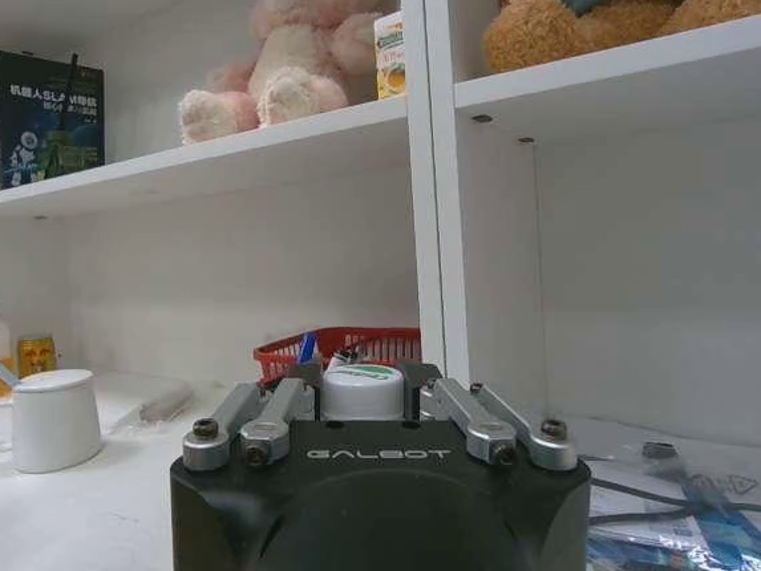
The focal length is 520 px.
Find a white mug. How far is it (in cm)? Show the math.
Location: (51, 421)
Endpoints: (34, 375), (43, 470)
Size in pixels = sqrt((43 - 34)^2 + (470 - 375)^2) = 95 px
True size ≈ 10.6 cm
Depth = focal length * true size / size in pixels = 520 * 10.6 / 95 = 58.0 cm
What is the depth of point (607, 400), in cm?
55.6
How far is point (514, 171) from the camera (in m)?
0.510
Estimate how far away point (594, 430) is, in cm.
51.2
